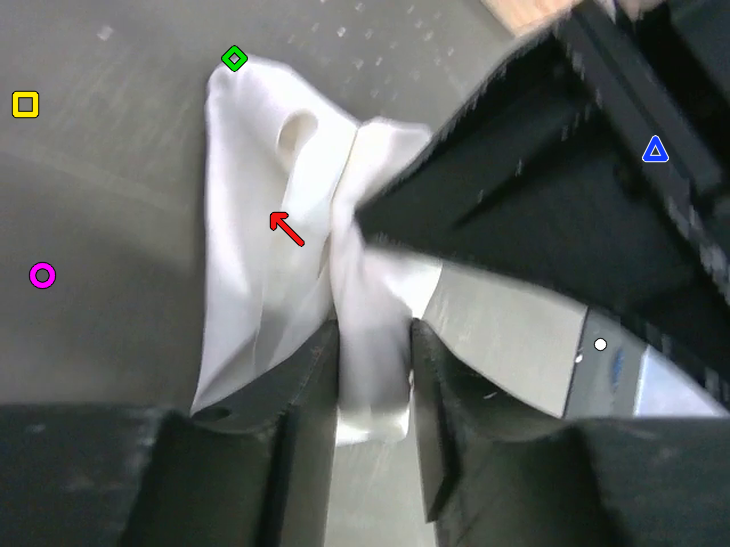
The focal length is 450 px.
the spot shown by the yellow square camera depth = 3.8 inches.
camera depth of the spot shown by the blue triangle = 3.3 inches.
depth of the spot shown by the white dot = 12.6 inches.
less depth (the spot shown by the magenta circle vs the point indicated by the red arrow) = The spot shown by the magenta circle.
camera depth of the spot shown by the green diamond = 5.1 inches.
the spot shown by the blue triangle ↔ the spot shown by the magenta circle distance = 5.1 inches.
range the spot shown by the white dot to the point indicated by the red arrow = 11.0 inches.
